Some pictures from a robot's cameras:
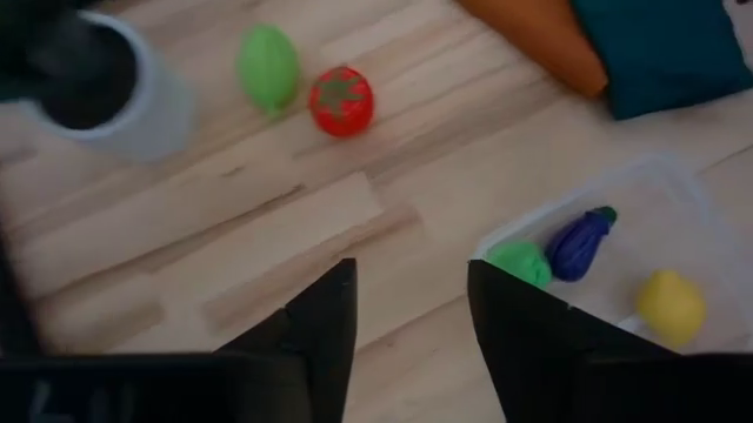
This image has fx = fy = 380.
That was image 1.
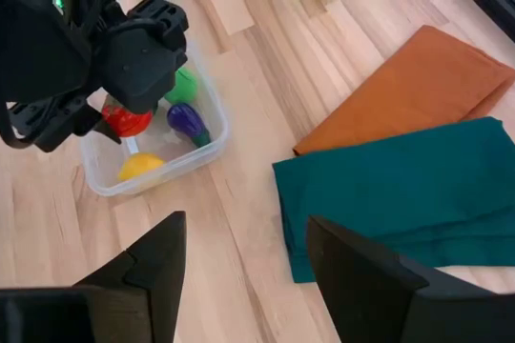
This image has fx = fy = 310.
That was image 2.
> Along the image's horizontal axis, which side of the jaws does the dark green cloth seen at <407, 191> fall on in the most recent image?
Right
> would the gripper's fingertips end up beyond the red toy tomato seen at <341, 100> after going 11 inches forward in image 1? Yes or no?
Yes
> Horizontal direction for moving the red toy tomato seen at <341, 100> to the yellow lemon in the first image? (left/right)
Right
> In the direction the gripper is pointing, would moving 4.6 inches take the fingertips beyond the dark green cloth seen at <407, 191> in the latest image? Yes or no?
No
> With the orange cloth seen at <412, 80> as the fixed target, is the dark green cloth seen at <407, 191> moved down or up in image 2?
Up
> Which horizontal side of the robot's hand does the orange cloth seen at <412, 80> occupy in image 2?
Right
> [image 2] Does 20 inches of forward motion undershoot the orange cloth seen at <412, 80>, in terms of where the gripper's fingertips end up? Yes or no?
No
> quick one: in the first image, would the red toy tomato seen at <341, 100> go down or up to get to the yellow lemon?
Down
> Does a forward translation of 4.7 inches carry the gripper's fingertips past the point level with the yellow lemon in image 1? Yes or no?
No
